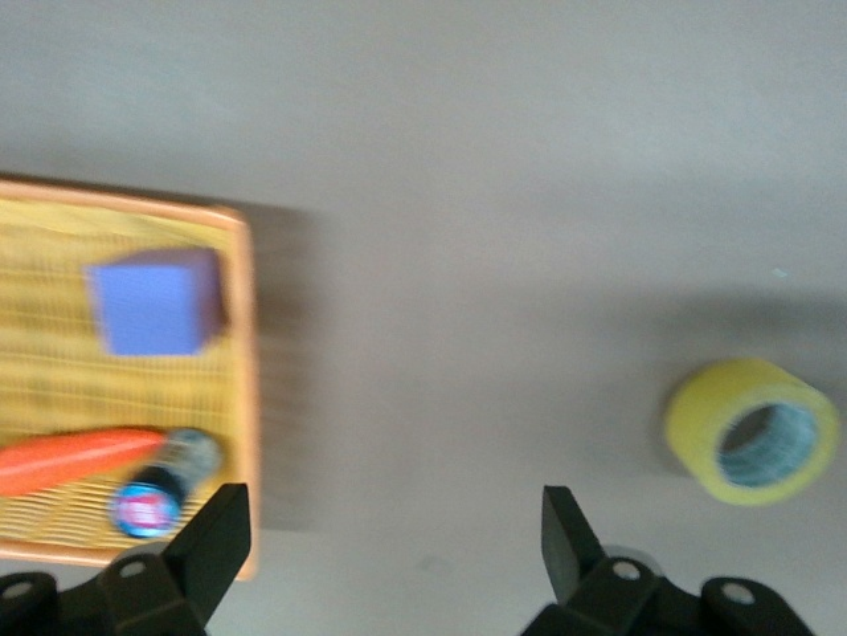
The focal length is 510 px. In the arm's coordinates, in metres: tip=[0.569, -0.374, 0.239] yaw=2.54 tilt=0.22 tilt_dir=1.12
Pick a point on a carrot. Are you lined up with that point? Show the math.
Carrot: pixel (50, 460)
Going straight down, the gripper lands at: (403, 309)
Error right in the image ≈ -0.280 m
Error up in the image ≈ -0.107 m
Image right, in the arm's axes = (cos(yaw), sin(yaw)) = (cos(2.54), sin(2.54)) = (-0.824, 0.566)
Image up, in the arm's axes = (-sin(yaw), cos(yaw)) = (-0.566, -0.824)
Move = error right * image right + error up * image up = -0.280 * (-0.824, 0.566) + (-0.107) * (-0.566, -0.824) = (0.291, -0.070) m
Goal = tip + move = (0.569, -0.374) + (0.291, -0.070) = (0.860, -0.444) m
Length of the move = sqrt(0.291^2 + (-0.070)^2) = 0.299 m
Lined up (within 0.02 m)? 0.299 >= 0.02, so no
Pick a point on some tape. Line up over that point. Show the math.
Tape: pixel (757, 433)
Going straight down, the gripper lands at: (403, 309)
Error right in the image ≈ 0.305 m
Error up in the image ≈ -0.122 m
Image right, in the arm's axes = (cos(yaw), sin(yaw)) = (cos(2.54), sin(2.54)) = (-0.824, 0.566)
Image up, in the arm's axes = (-sin(yaw), cos(yaw)) = (-0.566, -0.824)
Move = error right * image right + error up * image up = 0.305 * (-0.824, 0.566) + (-0.122) * (-0.566, -0.824) = (-0.182, 0.273) m
Goal = tip + move = (0.569, -0.374) + (-0.182, 0.273) = (0.387, -0.101) m
Length of the move = sqrt((-0.182)^2 + 0.273^2) = 0.328 m
Lined up before moving (within 0.02 m)? 0.328 >= 0.02, so no
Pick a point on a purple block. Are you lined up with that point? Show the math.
Purple block: pixel (156, 297)
Going straight down, the gripper lands at: (403, 309)
Error right in the image ≈ -0.152 m
Error up in the image ≈ 0.033 m
Image right, in the arm's axes = (cos(yaw), sin(yaw)) = (cos(2.54), sin(2.54)) = (-0.824, 0.566)
Image up, in the arm's axes = (-sin(yaw), cos(yaw)) = (-0.566, -0.824)
Move = error right * image right + error up * image up = -0.152 * (-0.824, 0.566) + 0.033 * (-0.566, -0.824) = (0.107, -0.113) m
Goal = tip + move = (0.569, -0.374) + (0.107, -0.113) = (0.676, -0.487) m
Length of the move = sqrt(0.107^2 + (-0.113)^2) = 0.156 m
Lined up (within 0.02 m)? 0.156 >= 0.02, so no
